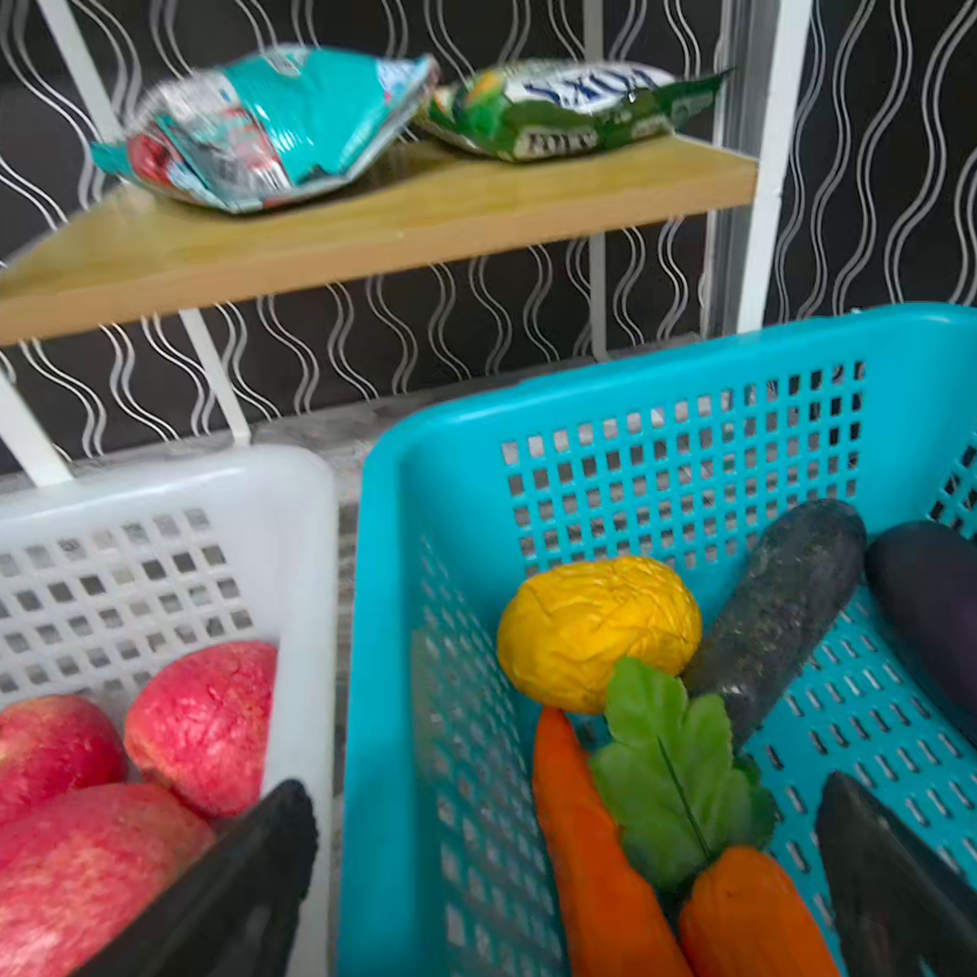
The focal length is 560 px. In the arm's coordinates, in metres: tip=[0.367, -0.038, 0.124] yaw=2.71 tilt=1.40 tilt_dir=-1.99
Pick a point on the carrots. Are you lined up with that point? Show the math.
Carrots: pixel (600, 871)
Going straight down, the gripper lands at: (587, 976)
Offset right in the picture ~ 0.004 m
Offset up in the picture ~ 0.022 m
Picture right, in the arm's axes = (cos(yaw), sin(yaw)) = (cos(2.71), sin(2.71)) = (-0.908, 0.418)
Picture up, in the arm's axes = (-sin(yaw), cos(yaw)) = (-0.418, -0.908)
Move = offset right * picture right + offset up * picture up = 0.004 * (-0.908, 0.418) + 0.022 * (-0.418, -0.908) = (-0.013, -0.018) m
New position = tip + move = (0.367, -0.038) + (-0.013, -0.018) = (0.354, -0.056) m
Distance to move = sqrt((-0.013)**2 + (-0.018)**2) = 0.022 m
Lined up (within 0.02 m)? 0.022 >= 0.02, so no
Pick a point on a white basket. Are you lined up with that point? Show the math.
White basket: pixel (50, 523)
Going straight down, the gripper lands at: (587, 976)
Offset right in the picture ~ -0.179 m
Offset up in the picture ~ 0.107 m
Picture right, in the arm's axes = (cos(yaw), sin(yaw)) = (cos(2.71), sin(2.71)) = (-0.908, 0.418)
Picture up, in the arm's axes = (-sin(yaw), cos(yaw)) = (-0.418, -0.908)
Move = offset right * picture right + offset up * picture up = -0.179 * (-0.908, 0.418) + 0.107 * (-0.418, -0.908) = (0.118, -0.172) m
New position = tip + move = (0.367, -0.038) + (0.118, -0.172) = (0.485, -0.210) m
Distance to move = sqrt(0.118**2 + (-0.172)**2) = 0.209 m
Lined up (within 0.02 m)? 0.209 >= 0.02, so no
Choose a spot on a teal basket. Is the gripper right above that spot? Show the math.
Teal basket: pixel (909, 409)
Going straight down, the gripper lands at: (587, 976)
Offset right in the picture ~ 0.157 m
Offset up in the picture ~ 0.179 m
Picture right, in the arm's axes = (cos(yaw), sin(yaw)) = (cos(2.71), sin(2.71)) = (-0.908, 0.418)
Picture up, in the arm's axes = (-sin(yaw), cos(yaw)) = (-0.418, -0.908)
Move = offset right * picture right + offset up * picture up = 0.157 * (-0.908, 0.418) + 0.179 * (-0.418, -0.908) = (-0.217, -0.097) m
New position = tip + move = (0.367, -0.038) + (-0.217, -0.097) = (0.150, -0.135) m
Distance to move = sqrt((-0.217)**2 + (-0.097)**2) = 0.238 m
Lined up (within 0.02 m)? 0.238 >= 0.02, so no
